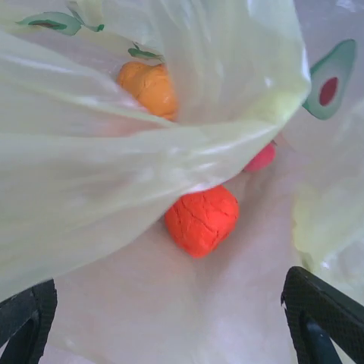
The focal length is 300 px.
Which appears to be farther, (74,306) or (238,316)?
(238,316)

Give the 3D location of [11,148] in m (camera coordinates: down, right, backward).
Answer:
(-0.027, -0.138, -0.229)

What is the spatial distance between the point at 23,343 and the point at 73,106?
21.8 centimetres

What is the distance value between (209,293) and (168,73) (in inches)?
7.69

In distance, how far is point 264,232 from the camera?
296 mm

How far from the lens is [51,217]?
0.755 ft

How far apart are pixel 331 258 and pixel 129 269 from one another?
0.625 feet

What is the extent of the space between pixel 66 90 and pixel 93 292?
0.177 metres

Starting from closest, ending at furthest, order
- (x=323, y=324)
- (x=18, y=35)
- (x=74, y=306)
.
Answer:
1. (x=323, y=324)
2. (x=74, y=306)
3. (x=18, y=35)

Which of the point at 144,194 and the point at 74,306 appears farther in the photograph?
the point at 144,194

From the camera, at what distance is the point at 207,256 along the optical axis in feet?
0.862

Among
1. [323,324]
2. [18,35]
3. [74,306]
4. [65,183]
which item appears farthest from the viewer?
[18,35]

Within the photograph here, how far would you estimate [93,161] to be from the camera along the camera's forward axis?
24.3 centimetres

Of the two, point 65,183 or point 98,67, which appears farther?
point 98,67

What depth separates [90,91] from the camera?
0.268m

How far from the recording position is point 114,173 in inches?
9.67

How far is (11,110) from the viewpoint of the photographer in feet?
0.798

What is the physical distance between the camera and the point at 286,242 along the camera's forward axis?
301 millimetres

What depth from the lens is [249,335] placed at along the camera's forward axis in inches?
9.77

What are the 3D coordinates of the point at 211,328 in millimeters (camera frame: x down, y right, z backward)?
(118, 24, -238)

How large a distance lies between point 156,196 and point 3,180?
0.123 m

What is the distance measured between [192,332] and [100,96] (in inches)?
8.47

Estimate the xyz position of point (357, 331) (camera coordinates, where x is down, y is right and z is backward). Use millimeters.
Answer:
(33, 38, -66)
